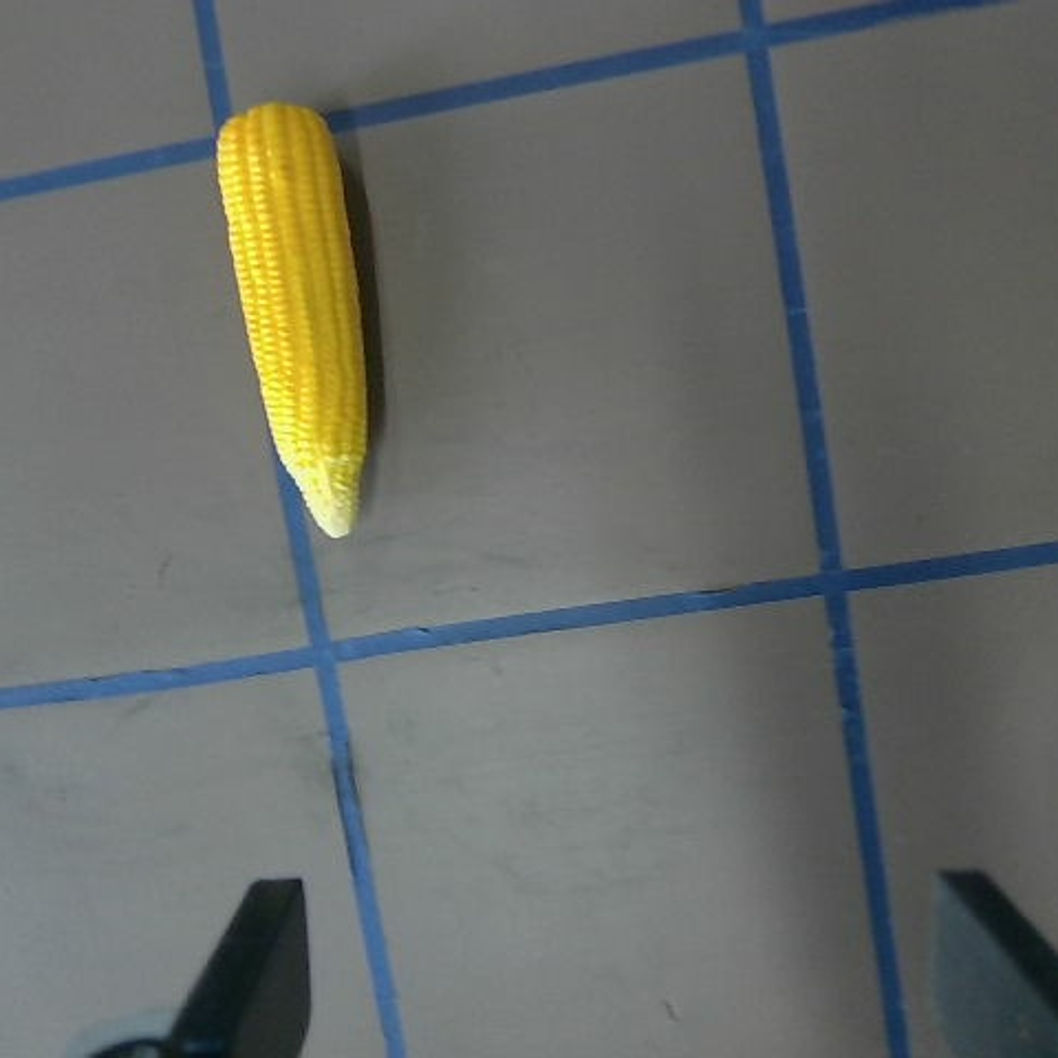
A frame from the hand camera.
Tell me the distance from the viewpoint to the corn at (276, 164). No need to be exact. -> About 17 inches.
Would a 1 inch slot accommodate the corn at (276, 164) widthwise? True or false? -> False.
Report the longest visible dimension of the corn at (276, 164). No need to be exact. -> About 7 inches.
